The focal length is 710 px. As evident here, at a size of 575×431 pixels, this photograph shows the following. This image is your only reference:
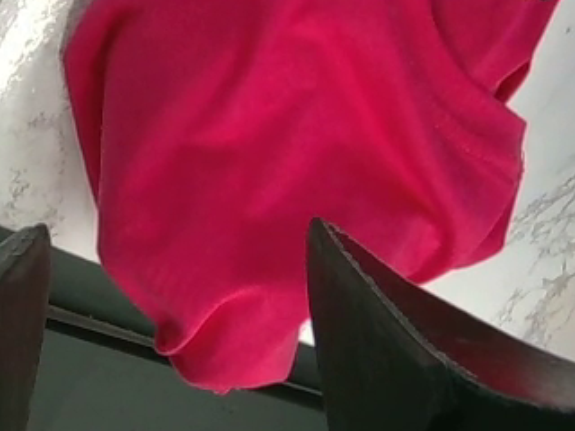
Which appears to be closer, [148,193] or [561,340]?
[148,193]

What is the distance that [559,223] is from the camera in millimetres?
517

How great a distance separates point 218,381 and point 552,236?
12.41 inches

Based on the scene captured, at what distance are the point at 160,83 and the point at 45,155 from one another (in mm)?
66

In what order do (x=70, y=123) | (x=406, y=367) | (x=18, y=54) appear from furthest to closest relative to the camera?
(x=70, y=123) > (x=18, y=54) > (x=406, y=367)

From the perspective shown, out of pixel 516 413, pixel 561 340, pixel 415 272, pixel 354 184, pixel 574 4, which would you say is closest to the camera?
pixel 516 413

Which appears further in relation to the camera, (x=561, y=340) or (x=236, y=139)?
(x=561, y=340)

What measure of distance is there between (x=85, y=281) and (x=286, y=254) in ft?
0.34

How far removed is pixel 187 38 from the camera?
0.26 m

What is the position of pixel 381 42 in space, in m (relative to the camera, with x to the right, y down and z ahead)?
(0.038, -0.071, 0.289)

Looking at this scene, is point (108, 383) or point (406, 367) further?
point (108, 383)

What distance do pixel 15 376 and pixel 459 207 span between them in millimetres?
254

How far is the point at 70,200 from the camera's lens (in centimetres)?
30.2

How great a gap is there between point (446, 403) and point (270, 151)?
0.22m

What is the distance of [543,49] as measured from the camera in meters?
0.41

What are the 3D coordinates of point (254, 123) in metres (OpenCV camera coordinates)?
(-0.014, -0.037, 0.279)

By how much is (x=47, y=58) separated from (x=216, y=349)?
0.438ft

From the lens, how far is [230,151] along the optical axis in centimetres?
27.8

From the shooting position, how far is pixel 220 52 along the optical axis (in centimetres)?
26.0

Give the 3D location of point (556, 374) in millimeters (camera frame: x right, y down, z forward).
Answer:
(28, 16, 80)

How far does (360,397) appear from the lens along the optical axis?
4.37 inches

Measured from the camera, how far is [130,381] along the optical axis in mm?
377

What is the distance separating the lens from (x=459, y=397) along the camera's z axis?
0.241 feet
